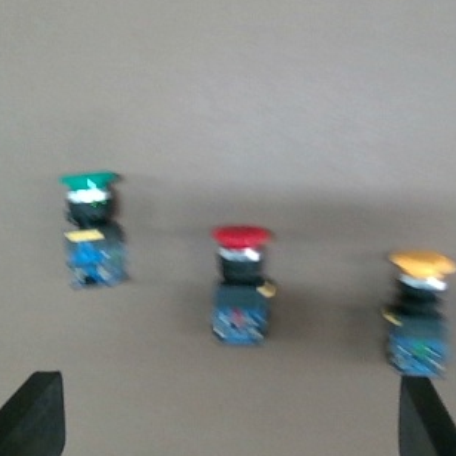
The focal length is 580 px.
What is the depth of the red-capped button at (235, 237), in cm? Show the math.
Actual size ≈ 3.9 cm
Opposite edges: (213, 237), (271, 237)
Size in pixels = 271 − 213 = 58 px
Depth = focal length × actual size / size in pixels = 580 × 3.9 / 58 = 39.0 cm
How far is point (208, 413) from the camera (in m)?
0.42
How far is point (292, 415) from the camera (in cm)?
42.0
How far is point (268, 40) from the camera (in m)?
0.41
